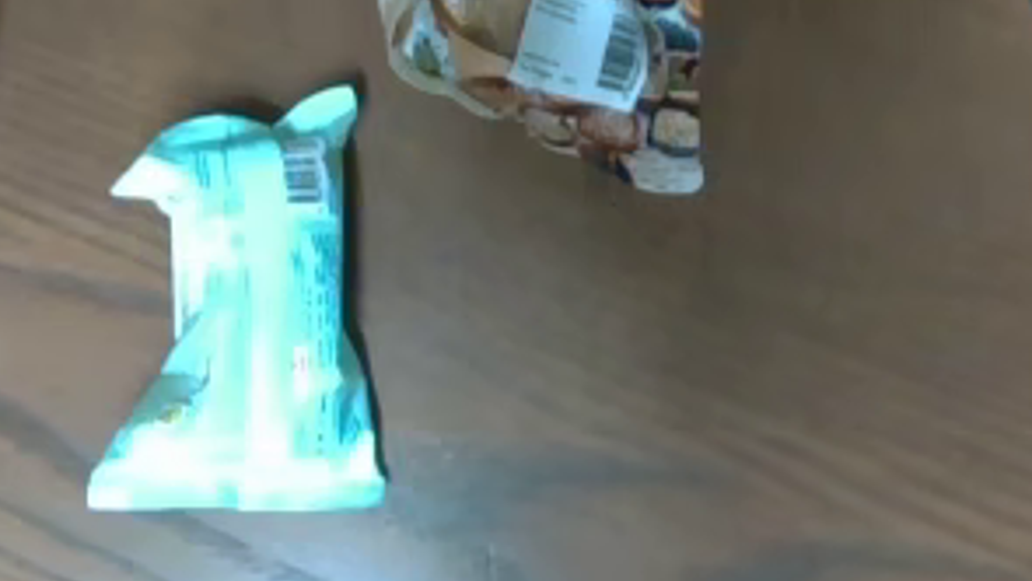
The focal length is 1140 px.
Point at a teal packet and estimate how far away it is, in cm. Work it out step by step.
Pixel: (246, 439)
Endpoints: (236, 117), (236, 509)
Apparent size = 509 - 117 = 392 px
Actual size ≈ 11.7 cm
Distance from the camera = focal length · actual size / apparent size = 1140 · 11.7 / 392 = 34.0 cm
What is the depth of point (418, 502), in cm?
36.0
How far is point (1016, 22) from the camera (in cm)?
38.6
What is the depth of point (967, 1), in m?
0.39
